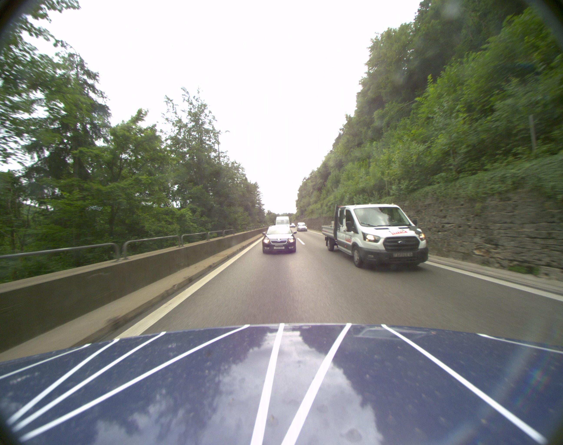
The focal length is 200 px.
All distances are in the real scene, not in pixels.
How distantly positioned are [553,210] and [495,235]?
1309mm

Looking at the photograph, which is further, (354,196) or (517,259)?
(354,196)

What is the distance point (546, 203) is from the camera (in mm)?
4824

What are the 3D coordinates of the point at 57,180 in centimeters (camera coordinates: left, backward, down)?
(1427, -1251, -280)

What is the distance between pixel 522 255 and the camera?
198 inches

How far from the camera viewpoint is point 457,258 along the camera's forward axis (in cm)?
680

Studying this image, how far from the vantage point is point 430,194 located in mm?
8789

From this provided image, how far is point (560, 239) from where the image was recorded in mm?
4428

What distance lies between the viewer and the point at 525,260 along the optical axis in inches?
195

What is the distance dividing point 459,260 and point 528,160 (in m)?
3.33

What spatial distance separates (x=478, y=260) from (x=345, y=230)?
161 inches

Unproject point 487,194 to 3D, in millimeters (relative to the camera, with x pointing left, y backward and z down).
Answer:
(-6458, -6219, -957)

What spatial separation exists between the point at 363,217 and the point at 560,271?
635cm

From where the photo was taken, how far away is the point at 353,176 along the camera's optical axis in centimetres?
2351

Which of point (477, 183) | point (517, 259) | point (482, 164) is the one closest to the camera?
point (517, 259)

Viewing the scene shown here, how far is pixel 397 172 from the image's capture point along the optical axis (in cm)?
1178

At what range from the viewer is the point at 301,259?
352 inches

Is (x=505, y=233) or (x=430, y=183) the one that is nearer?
(x=505, y=233)

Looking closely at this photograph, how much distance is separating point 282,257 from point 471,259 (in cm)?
687

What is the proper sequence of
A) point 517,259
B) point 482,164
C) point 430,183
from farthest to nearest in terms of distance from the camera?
point 430,183, point 482,164, point 517,259

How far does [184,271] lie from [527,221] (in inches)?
386

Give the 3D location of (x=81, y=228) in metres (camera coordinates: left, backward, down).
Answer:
(11.58, -11.42, 0.22)
